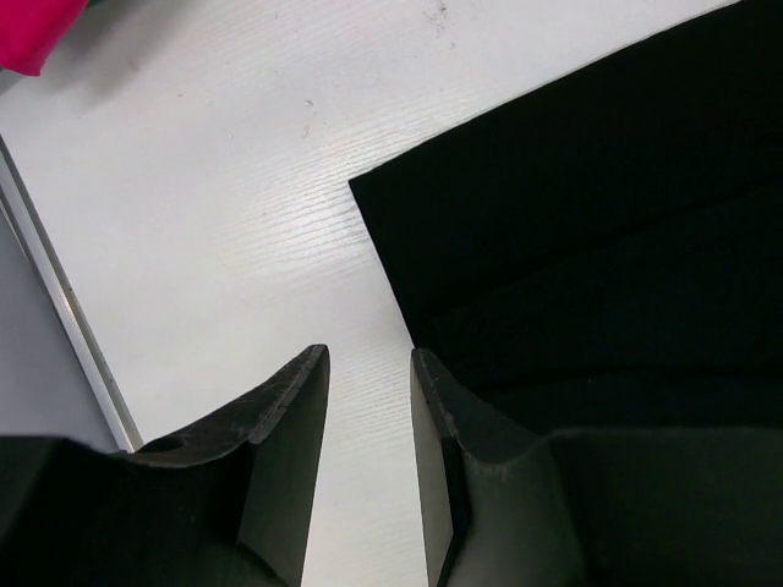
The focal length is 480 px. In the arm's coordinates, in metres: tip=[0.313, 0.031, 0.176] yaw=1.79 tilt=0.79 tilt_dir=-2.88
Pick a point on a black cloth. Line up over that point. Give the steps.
Black cloth: pixel (580, 243)
Where the gripper would land: (389, 303)
Gap right in the image ≈ 0.117 m
Gap up in the image ≈ 0.038 m
Image right, in the arm's axes = (cos(yaw), sin(yaw)) = (cos(1.79), sin(1.79)) = (-0.217, 0.976)
Image up, in the arm's axes = (-sin(yaw), cos(yaw)) = (-0.976, -0.217)
Move = gap right × image right + gap up × image up = 0.117 × (-0.217, 0.976) + 0.038 × (-0.976, -0.217) = (-0.062, 0.106) m
Goal = tip + move = (0.313, 0.031) + (-0.062, 0.106) = (0.251, 0.137) m
Distance to move = √((-0.062)² + 0.106²) = 0.123 m
Lined up already (within 0.02 m)? 0.123 ≥ 0.02, so no
